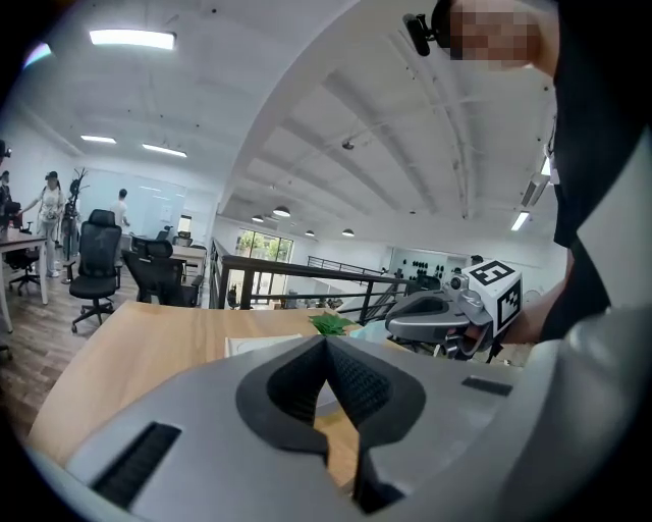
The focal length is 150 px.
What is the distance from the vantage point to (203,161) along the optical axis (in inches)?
137.89

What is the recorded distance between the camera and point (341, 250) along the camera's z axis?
657.0 centimetres

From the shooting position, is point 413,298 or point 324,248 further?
point 324,248

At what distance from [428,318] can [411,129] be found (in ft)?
11.486

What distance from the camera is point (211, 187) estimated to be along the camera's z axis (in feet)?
13.243

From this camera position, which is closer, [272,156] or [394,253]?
[272,156]

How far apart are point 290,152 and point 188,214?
361.3 cm

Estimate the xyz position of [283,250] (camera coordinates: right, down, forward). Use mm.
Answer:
(-1831, -464, 6405)

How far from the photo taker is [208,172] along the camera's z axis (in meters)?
3.768

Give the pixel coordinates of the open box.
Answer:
[267, 345]

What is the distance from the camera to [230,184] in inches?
102.46

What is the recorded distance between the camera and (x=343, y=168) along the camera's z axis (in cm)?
396.5

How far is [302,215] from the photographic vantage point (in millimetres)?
6768

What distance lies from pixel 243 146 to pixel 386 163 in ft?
11.390

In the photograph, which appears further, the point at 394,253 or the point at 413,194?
the point at 394,253

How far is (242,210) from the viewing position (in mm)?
6006

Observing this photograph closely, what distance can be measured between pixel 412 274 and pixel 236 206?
26.087ft

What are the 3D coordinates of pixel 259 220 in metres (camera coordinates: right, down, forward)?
(-2.877, -1.729, 6.149)
